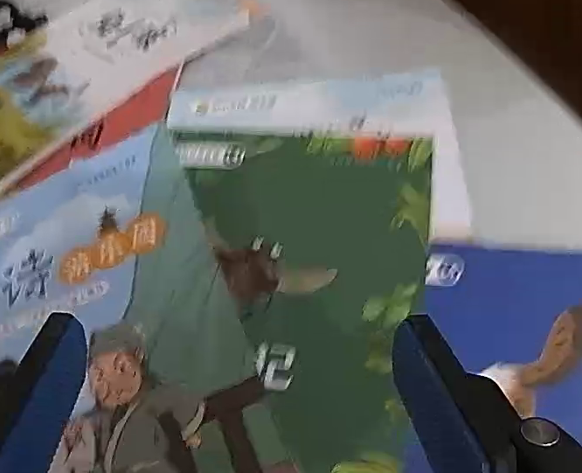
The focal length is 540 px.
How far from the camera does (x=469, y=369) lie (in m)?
0.210

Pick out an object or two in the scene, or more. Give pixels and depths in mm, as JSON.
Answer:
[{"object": "white tabletop", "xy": [509, 124], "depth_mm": 311}, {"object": "leafy green cover", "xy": [317, 351], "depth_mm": 212}]

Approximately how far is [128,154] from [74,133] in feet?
0.234

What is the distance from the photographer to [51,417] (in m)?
0.091

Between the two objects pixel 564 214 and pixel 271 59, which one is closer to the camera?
pixel 564 214

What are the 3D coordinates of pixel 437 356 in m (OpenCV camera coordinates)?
(0.028, 0.023, 0.099)

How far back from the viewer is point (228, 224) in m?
0.251

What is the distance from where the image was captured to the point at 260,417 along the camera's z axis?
7.55 inches

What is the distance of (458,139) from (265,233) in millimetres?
139

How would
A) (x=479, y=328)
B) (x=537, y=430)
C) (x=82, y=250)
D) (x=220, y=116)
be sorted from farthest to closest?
1. (x=220, y=116)
2. (x=82, y=250)
3. (x=479, y=328)
4. (x=537, y=430)

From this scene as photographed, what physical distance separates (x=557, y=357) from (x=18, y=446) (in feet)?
0.676

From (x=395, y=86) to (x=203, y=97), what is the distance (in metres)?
0.116

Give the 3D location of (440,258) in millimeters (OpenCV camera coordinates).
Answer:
(67, 11, 236)

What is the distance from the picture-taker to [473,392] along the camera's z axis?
88 millimetres

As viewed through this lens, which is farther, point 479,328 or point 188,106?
point 188,106

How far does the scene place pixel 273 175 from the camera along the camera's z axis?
0.262 metres

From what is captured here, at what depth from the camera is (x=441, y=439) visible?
88 millimetres

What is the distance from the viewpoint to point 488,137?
1.004 ft
